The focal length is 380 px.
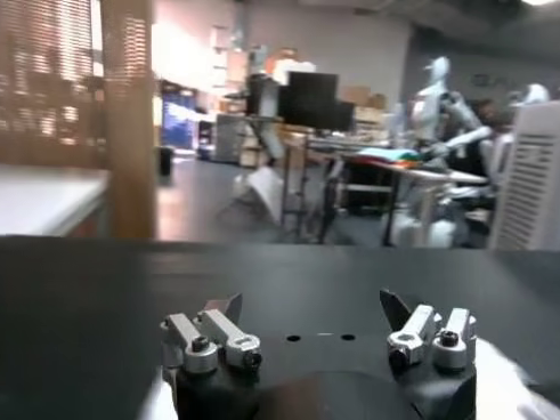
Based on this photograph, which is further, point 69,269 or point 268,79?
point 268,79

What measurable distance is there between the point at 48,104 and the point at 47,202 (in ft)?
1.877

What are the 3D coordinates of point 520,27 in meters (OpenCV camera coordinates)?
(4.195, -3.166, 6.276)

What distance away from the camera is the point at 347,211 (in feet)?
13.404

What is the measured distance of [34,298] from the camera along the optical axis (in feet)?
1.364

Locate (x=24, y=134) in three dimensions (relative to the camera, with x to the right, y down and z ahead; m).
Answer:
(-0.790, -0.235, 1.194)

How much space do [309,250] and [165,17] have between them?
707.2 centimetres

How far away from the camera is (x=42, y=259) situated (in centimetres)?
50.7

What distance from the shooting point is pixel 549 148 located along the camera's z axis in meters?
1.258

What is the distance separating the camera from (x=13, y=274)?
0.464m

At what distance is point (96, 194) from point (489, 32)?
24.646 ft

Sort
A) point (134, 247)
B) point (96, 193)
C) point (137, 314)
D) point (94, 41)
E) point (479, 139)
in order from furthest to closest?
point (479, 139) > point (94, 41) > point (96, 193) > point (134, 247) > point (137, 314)

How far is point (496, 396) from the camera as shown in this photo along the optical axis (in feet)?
1.052

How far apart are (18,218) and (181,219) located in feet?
9.033

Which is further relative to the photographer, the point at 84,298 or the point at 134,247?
the point at 134,247

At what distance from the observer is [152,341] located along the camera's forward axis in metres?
0.363

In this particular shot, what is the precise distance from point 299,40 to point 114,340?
728.6 cm

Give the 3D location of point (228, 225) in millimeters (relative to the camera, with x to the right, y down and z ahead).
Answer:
(-444, 135, 3316)

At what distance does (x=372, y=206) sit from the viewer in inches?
167.51

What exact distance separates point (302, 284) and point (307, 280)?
0.049 feet

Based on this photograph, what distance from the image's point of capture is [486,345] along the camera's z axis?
1.305 feet

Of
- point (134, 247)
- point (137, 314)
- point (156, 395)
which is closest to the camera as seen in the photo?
point (156, 395)
